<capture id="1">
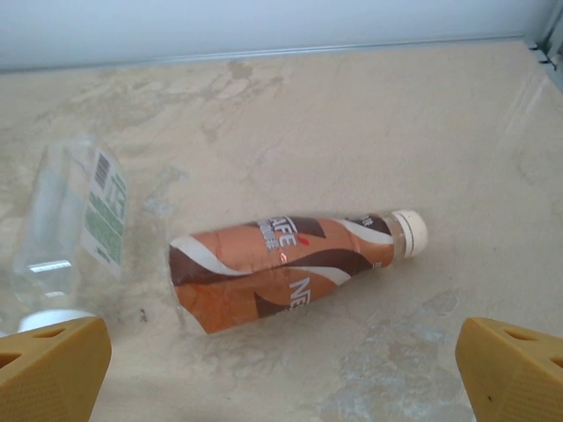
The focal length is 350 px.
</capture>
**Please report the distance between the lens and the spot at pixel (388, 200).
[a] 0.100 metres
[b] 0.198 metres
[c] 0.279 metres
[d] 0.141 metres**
c

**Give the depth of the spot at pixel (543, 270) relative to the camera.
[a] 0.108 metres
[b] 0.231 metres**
b

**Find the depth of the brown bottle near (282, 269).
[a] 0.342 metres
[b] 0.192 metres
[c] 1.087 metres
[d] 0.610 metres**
b

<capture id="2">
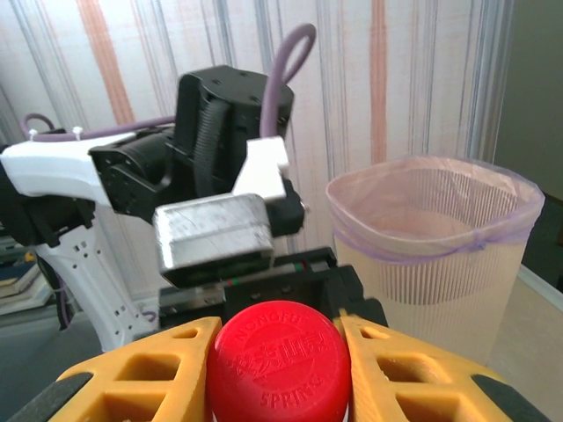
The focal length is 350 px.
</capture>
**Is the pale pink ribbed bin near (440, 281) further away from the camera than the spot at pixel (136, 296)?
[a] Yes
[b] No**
b

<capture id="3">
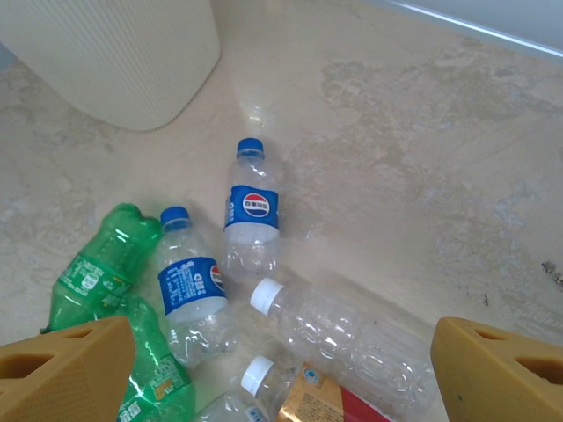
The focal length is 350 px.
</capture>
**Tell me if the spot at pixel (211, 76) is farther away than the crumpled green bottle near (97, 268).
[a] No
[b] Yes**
b

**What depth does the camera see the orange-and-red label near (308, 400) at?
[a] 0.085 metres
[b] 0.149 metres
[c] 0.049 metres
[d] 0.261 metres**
d

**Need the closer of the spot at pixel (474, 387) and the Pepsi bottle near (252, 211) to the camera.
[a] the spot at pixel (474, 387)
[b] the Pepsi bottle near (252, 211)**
a

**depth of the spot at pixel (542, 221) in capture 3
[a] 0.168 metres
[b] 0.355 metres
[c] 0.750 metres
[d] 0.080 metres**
b

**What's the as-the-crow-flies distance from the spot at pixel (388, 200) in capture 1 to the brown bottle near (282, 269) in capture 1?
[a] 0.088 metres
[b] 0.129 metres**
b

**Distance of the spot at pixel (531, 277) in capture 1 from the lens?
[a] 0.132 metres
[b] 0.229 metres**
b

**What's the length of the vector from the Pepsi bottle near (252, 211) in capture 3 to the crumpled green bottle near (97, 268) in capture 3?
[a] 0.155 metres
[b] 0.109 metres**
a

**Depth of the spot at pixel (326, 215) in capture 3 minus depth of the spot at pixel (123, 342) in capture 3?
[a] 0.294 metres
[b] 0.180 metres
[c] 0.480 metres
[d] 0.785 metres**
a

